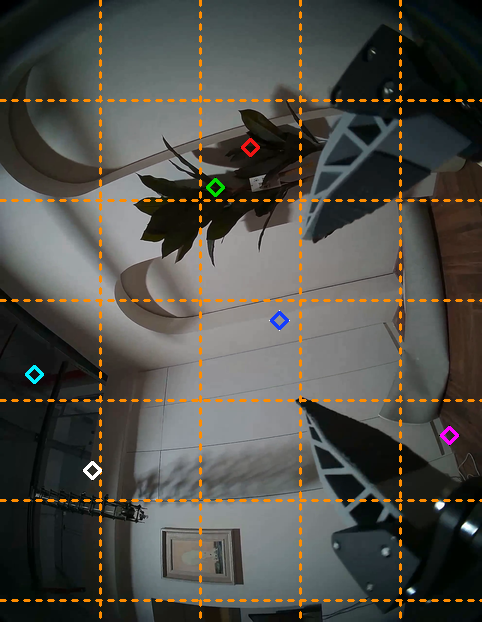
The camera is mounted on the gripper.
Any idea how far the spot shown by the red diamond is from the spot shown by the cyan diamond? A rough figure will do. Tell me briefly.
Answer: Around 4.4m.
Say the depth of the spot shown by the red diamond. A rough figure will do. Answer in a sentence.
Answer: The depth is 0.9m.
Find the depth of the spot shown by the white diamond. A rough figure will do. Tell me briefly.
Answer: 1.9m.
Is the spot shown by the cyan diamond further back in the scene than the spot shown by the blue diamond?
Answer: Yes
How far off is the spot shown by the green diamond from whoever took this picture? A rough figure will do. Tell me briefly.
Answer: Roughly 1.0m.
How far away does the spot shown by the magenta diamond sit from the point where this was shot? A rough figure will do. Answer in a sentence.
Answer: I'd estimate 1.4m.
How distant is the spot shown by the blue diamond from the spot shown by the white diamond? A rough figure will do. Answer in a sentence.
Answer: That's roughly 2.2m.
